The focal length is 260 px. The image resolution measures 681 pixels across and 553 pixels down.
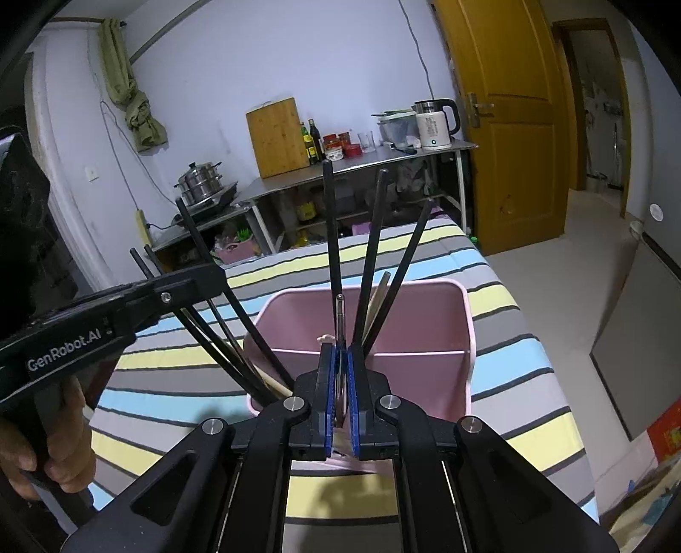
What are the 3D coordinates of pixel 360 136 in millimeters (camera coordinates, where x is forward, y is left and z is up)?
(1301, -123, 836)

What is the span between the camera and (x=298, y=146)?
132.4 centimetres

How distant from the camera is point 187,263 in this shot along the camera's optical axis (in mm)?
1392

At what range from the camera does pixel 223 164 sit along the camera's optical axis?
142.4cm

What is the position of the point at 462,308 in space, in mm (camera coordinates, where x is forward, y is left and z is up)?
(154, -79, -15)

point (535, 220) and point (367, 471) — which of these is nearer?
point (367, 471)

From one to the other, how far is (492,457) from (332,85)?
1644 mm

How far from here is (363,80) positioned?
3.806ft

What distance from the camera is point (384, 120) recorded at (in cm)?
114.6

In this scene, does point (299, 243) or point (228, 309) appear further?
point (299, 243)

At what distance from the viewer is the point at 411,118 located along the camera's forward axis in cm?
109.3

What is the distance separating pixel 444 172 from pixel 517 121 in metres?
0.570

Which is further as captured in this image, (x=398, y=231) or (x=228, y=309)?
(x=398, y=231)

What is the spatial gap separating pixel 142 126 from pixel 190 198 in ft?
2.286

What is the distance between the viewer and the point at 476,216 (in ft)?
4.314

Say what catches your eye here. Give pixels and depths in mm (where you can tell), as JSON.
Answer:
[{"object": "divider", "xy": [404, 352]}, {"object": "thin metal utensil handle", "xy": [339, 314], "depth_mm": 128}]

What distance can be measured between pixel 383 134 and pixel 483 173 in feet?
2.016

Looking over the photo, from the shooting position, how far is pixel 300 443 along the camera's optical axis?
0.209 ft
